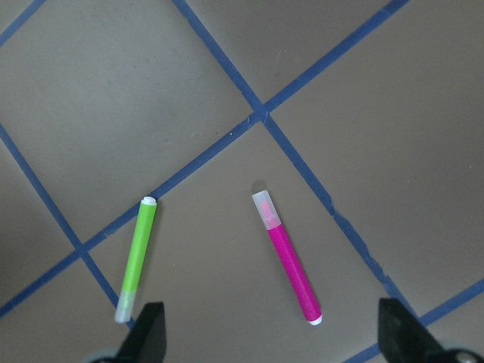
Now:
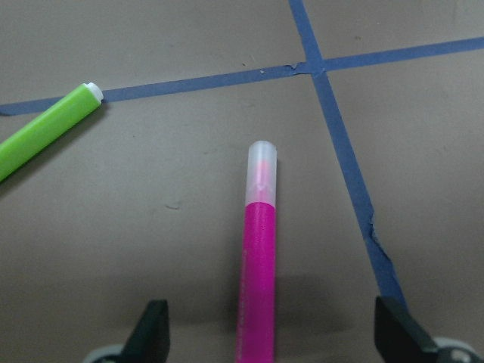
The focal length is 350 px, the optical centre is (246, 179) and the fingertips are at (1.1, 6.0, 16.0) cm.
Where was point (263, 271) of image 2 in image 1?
[292, 264]
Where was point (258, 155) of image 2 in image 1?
[259, 200]
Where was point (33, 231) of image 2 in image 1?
[177, 291]
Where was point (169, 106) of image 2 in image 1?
[192, 185]
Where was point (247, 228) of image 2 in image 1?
[274, 245]
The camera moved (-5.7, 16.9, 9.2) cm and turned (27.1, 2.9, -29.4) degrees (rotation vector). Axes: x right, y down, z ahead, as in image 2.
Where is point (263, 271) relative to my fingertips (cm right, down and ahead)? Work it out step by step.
In image 1: (292, 264)
Lens distortion: small
Without the rotation = (292, 264) rotated by (-27.1, -2.9, 29.4) degrees = (173, 483)
Shift in y = 483 - 271 = 212 px
Pixels from centre = 483 - 179 = 304 px
Depth = (focal length × move down - pixels from centre × move ahead) / shift = (350 × 16.9 - 304 × 9.2) / 212 = (5915 - 2796.8) / 212 = 3118.2 / 212 = 14.7 cm
Right of the camera = (x - centre x) × depth / focal length = (263 - 246) × 14.7 / 350 = 0.7 cm
Down from the camera = (y - centre y) × depth / focal length = (271 - 179) × 14.7 / 350 = 3.9 cm
From the fingertips = (right, down, depth) - fingertips = (0.7, 3.9, 14.7) - (1.1, 6.0, 16.0) = (-0.4, -2.1, -1.3) cm
Is that point where the fingertips would close? no
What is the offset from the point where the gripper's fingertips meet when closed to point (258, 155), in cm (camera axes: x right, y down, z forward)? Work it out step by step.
In image 1: (259, 200)
Lens distortion: small
Without the rotation = (259, 200) rotated by (-27.1, -2.9, 29.4) degrees = (182, 377)
Shift in y = 377 - 155 = 222 px
Pixels from centre = 377 - 179 = 198 px
Depth = (focal length × move down - pixels from centre × move ahead) / shift = (350 × 16.9 - 198 × 9.2) / 222 = (5915 - 1821.6) / 222 = 4093.4 / 222 = 18.4 cm
Right of the camera = (x - centre x) × depth / focal length = (258 - 246) × 18.4 / 350 = 0.6 cm
Down from the camera = (y - centre y) × depth / focal length = (155 - 179) × 18.4 / 350 = -1.3 cm
From the fingertips = (right, down, depth) - fingertips = (0.6, -1.3, 18.4) - (1.1, 6.0, 16.0) = (-0.5, -7.3, 2.4) cm
Is that point where the fingertips would close? no
